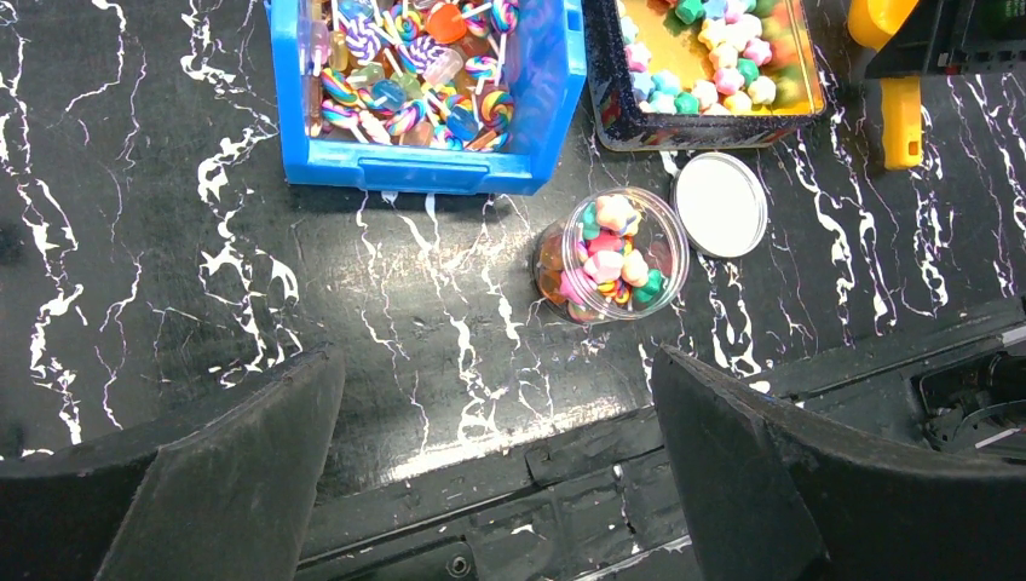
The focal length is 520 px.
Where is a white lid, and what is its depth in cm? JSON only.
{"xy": [718, 188], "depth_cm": 41.9}
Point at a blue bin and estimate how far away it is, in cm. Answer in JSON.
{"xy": [546, 67], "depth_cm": 29.2}
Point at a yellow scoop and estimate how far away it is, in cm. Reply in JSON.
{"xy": [881, 27], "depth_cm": 45.5}
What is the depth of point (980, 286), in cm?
49.8
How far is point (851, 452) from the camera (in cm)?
7.4
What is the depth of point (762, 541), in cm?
8.8
